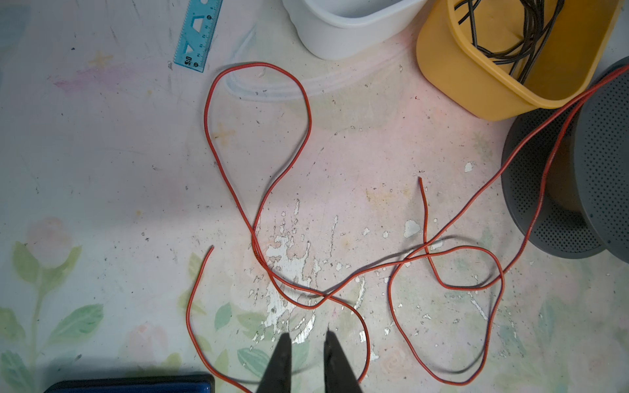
Swiping the blue ruler at [201, 15] toward the gripper: right or left, from the camera's view?
Right
To lose sight of the yellow tub at [477, 82] as quickly as possible by panning, which way should the camera go, right or left?
Left
Tapping the yellow tub at [477, 82] on its left edge sends it which way, toward the centre or away from the centre of the image?
Away from the centre
